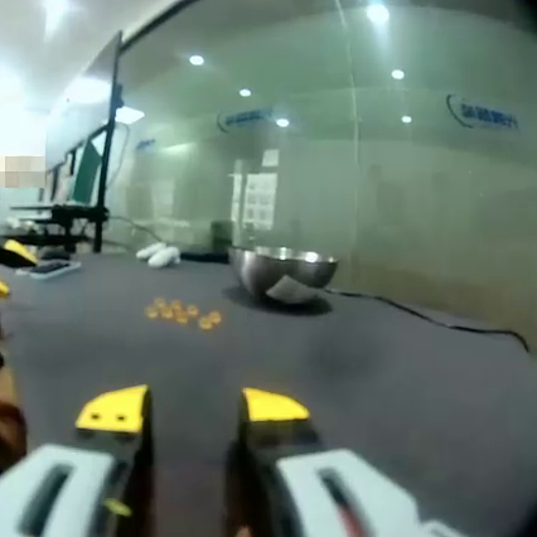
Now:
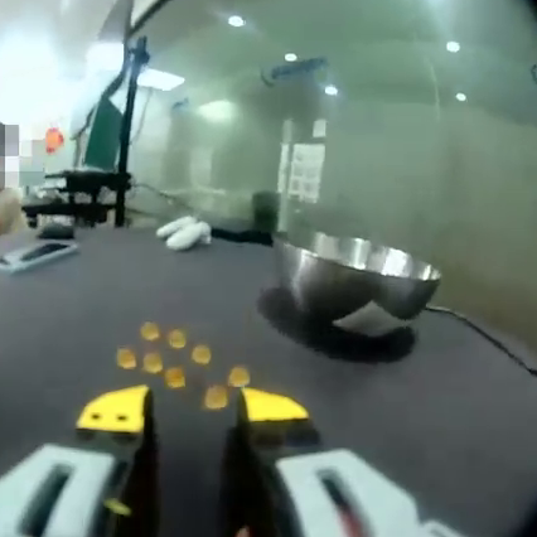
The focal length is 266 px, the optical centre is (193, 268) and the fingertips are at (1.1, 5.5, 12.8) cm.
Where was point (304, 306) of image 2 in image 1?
[252, 291]
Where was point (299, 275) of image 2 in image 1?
[245, 268]
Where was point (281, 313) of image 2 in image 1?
[247, 311]
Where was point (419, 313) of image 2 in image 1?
[327, 285]
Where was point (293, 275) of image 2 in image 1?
[242, 269]
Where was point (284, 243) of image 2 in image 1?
[236, 250]
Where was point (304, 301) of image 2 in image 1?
[251, 287]
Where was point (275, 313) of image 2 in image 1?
[243, 313]
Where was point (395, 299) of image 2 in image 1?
[304, 274]
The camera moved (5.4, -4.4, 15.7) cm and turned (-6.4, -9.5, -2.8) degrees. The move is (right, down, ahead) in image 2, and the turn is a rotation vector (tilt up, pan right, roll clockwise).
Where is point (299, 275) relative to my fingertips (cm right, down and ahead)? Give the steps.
Same point in image 1: (245, 268)
Lens distortion: small
Without the rotation = (245, 268) rotated by (6.4, 9.5, 2.8) degrees = (294, 241)
Shift in y = 241 - 275 = -34 px
Pixels from centre = 241 - 268 = -27 px
Depth = (focal length * move down - pixels from centre * move ahead) / shift = (266 * (-4.4) - (-27) * 15.7) / (-34) = (-1170.4 - (-423.9)) / (-34) = -746.5 / (-34) = 22.0 cm
Right of the camera: about 9.2 cm
Down from the camera: about 0.6 cm
Offset = (right, down, depth) - fingertips = (9.2, 0.6, 22.0) - (1.1, 5.5, 12.8) = (8.1, -4.9, 9.2) cm
Is that point where the fingertips would close? no
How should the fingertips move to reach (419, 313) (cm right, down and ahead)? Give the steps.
Same point in image 1: (327, 285)
Lens distortion: too large to triangulate
Estimated depth: about 18.6 cm
Right of the camera: about 21.8 cm
Down from the camera: about 4.3 cm
Offset = (right, down, depth) - fingertips = (21.8, 4.3, 18.6) - (1.1, 5.5, 12.8) = (20.7, -1.2, 5.8) cm
Is that point where the fingertips would close? no
